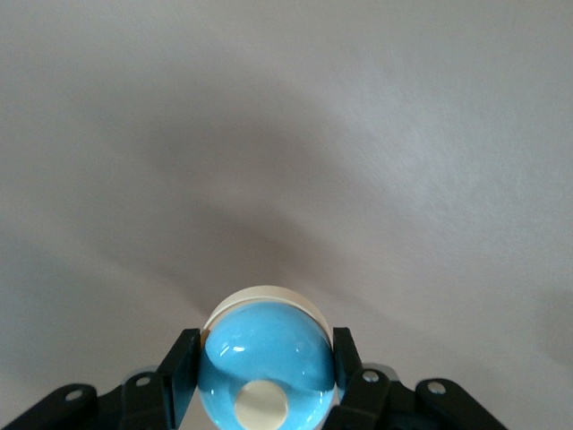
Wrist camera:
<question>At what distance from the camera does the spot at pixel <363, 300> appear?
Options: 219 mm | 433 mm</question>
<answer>219 mm</answer>
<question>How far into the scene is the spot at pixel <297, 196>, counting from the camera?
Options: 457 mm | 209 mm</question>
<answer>209 mm</answer>
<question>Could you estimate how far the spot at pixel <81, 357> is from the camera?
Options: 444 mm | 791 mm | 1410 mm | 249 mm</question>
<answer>249 mm</answer>
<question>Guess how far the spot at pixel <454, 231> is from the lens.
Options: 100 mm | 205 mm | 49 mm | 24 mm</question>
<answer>205 mm</answer>
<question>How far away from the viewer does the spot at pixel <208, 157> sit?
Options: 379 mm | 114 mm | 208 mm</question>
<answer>208 mm</answer>
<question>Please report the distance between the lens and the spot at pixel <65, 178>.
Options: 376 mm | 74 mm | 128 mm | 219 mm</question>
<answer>219 mm</answer>
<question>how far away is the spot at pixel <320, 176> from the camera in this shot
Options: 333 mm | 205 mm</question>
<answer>205 mm</answer>
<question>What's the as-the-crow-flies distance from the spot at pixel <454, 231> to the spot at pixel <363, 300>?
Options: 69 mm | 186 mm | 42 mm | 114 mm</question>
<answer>69 mm</answer>
